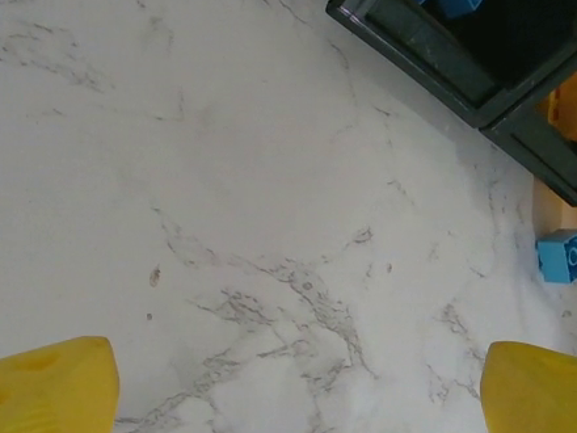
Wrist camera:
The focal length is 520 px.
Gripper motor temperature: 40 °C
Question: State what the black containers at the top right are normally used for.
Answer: They are normally used for holding and sorting small items.

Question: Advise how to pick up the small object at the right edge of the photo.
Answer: Grip it gently by opposite sides.

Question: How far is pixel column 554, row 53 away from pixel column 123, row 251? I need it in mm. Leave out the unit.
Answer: 234

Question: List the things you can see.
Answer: A marble-patterned surface, black bins, a blue block on the right, some orange items and two yellow gripper fingers are in view.

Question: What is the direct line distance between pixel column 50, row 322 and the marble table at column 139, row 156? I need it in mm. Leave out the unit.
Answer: 71

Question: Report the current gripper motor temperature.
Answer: The gripper motor temperature is 40 °C.

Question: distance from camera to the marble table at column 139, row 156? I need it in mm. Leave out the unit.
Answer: 208

